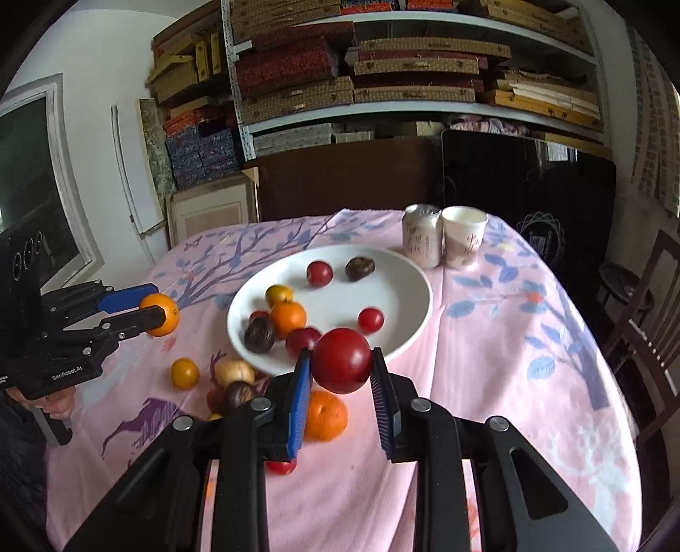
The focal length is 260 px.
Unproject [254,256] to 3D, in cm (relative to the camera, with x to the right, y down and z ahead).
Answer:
(-18.2, -6.9, 52.0)

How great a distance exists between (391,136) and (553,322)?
109.9cm

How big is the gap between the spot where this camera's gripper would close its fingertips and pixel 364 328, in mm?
160

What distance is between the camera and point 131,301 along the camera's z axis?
6.70 inches

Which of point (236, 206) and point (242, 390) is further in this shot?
point (236, 206)

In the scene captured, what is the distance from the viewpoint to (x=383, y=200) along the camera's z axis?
3.623ft

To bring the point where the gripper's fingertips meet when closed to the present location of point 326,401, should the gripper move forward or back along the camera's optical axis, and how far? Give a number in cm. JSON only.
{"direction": "forward", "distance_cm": 6.8}

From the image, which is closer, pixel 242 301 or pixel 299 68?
pixel 242 301

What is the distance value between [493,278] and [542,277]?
86mm

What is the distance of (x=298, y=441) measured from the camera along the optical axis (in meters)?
0.073

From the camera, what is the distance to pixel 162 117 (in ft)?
3.546

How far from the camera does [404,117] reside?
3.306ft

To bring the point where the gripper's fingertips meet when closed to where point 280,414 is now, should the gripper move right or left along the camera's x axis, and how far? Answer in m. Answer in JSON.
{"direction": "left", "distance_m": 0.021}

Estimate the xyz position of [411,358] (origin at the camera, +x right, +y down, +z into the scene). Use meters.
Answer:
(0.073, 0.073, 0.264)

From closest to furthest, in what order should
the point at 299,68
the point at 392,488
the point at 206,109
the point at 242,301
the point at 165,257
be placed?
the point at 392,488 → the point at 242,301 → the point at 165,257 → the point at 299,68 → the point at 206,109

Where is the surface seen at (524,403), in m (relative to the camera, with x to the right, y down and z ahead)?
(0.170, 0.106, 0.185)

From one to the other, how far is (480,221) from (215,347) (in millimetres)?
418

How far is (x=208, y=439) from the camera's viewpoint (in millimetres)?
64

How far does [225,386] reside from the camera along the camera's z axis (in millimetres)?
230

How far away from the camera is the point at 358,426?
0.693ft

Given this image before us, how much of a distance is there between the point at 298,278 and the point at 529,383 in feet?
1.132

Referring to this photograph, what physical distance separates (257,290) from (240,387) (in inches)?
7.09

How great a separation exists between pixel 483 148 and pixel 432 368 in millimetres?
981

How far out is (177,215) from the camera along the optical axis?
4.144ft

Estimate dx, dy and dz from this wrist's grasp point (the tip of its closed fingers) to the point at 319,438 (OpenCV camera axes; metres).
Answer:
(-0.019, 0.084, 0.058)

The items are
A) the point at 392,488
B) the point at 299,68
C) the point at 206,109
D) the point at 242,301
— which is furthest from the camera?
the point at 206,109

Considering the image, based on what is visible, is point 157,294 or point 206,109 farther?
point 206,109
